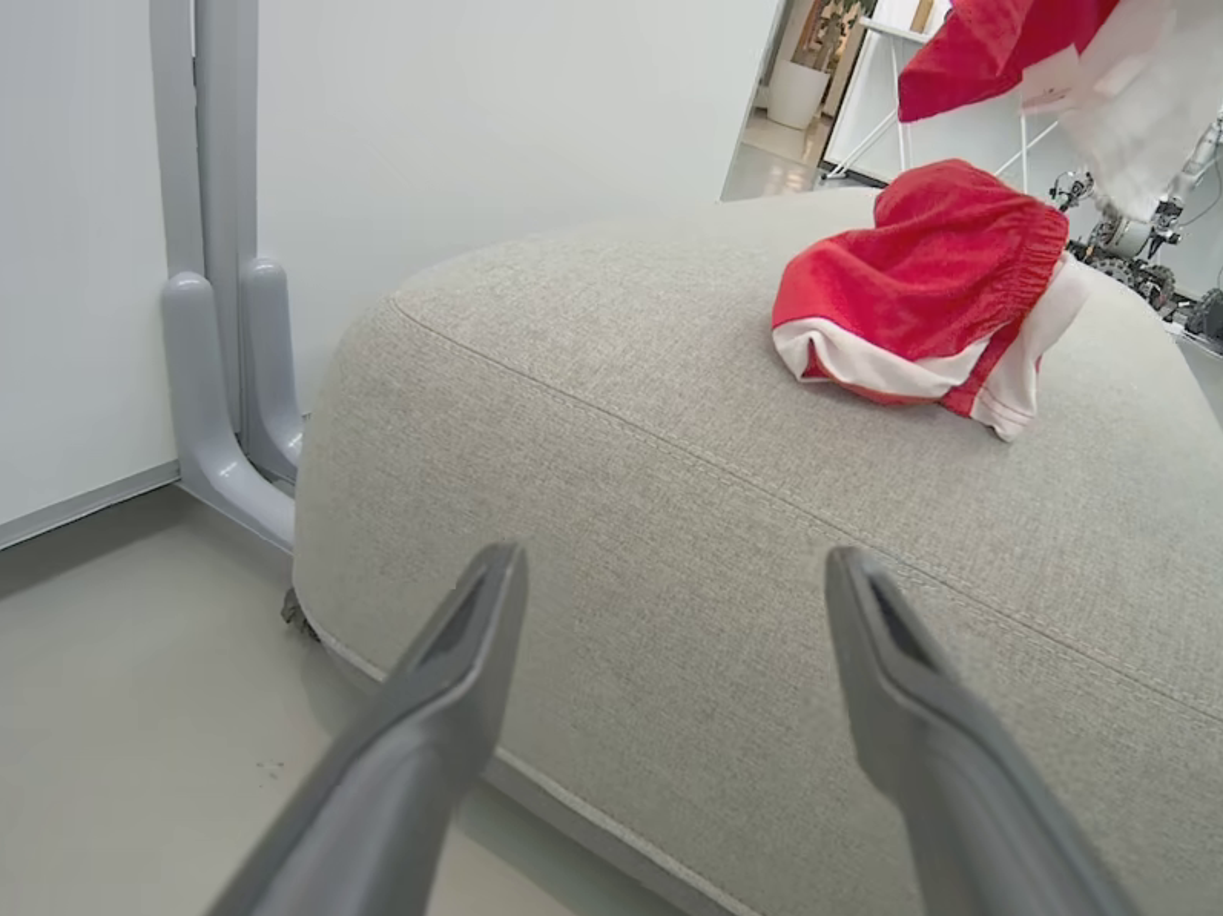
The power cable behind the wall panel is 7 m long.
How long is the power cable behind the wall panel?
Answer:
7 m
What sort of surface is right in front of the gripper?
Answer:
It is the rounded, fabric-covered top and side of a light grey padded seat.
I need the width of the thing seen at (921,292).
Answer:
4.9 in
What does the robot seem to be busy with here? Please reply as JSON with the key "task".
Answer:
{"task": "handling or picking up clothes"}
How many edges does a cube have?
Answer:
12 edges
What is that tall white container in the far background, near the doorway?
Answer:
It is a planter with a leafy plant growing in it.
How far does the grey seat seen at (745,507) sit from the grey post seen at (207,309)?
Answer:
18.9 in
